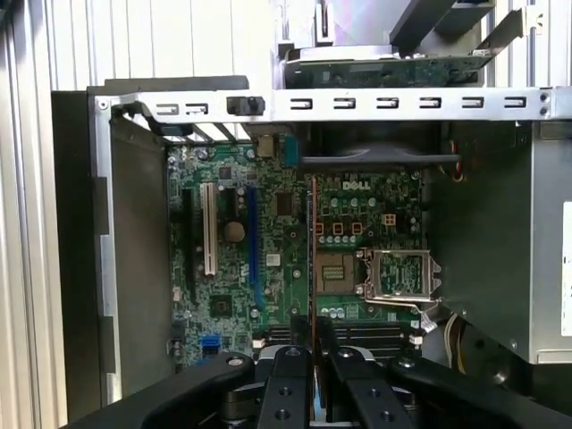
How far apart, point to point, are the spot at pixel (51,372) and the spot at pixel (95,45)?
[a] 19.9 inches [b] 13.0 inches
b
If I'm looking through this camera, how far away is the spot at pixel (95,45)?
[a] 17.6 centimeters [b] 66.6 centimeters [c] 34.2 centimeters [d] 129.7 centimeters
c
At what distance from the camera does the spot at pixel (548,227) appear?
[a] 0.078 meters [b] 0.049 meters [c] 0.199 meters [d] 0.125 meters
c
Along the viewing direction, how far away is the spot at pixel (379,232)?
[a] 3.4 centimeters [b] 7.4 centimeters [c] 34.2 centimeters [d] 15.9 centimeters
c
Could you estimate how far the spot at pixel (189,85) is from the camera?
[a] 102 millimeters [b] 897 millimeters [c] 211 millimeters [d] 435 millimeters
c
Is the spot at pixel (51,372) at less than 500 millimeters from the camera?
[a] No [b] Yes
b
